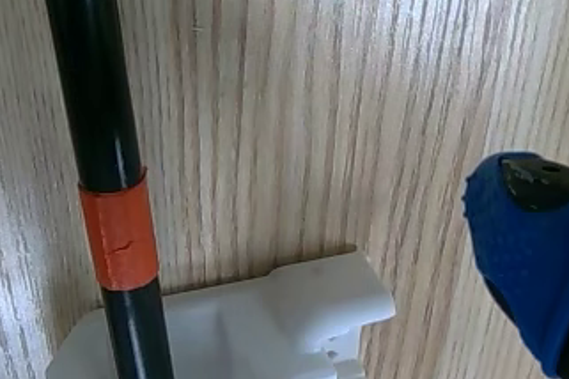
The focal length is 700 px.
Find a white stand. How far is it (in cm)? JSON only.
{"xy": [233, 351], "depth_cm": 16.6}
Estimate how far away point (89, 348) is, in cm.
16.2
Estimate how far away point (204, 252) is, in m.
0.173
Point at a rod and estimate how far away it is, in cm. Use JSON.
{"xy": [80, 50], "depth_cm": 11.1}
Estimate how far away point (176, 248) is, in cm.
17.0
